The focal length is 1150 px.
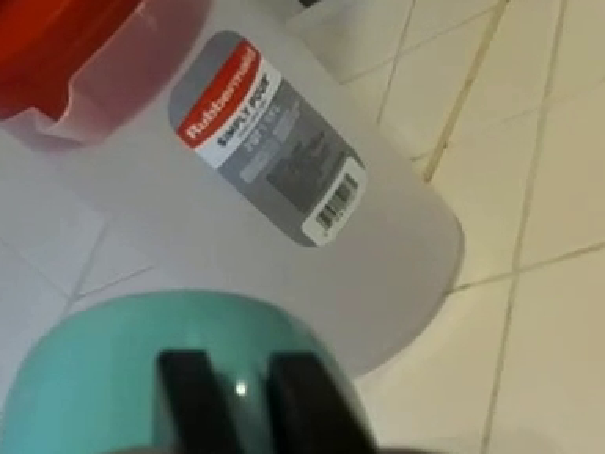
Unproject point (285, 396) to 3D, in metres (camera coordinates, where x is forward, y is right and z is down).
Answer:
(0.159, -0.002, 0.023)

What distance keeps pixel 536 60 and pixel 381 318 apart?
18.0cm

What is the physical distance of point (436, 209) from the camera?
0.56 meters

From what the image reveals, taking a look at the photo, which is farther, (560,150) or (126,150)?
(560,150)

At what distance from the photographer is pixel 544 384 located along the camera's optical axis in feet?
1.57

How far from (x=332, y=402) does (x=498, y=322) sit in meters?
0.37

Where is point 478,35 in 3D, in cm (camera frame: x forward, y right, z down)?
(69.2, 9.4, -10.6)

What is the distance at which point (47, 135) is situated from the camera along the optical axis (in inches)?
18.19

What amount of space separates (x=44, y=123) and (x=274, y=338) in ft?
0.91

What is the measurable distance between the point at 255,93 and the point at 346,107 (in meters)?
0.07

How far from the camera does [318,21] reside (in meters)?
0.85

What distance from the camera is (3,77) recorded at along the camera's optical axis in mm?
437

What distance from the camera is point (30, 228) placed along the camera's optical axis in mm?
797

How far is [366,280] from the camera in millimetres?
526

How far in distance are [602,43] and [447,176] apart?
0.09 meters

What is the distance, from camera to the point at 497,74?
65.2cm

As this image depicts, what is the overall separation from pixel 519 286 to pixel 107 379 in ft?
1.19

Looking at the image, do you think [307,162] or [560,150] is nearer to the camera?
[307,162]

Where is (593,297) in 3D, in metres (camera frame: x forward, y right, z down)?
(0.495, 0.112, 0.029)

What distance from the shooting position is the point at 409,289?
1.770 feet
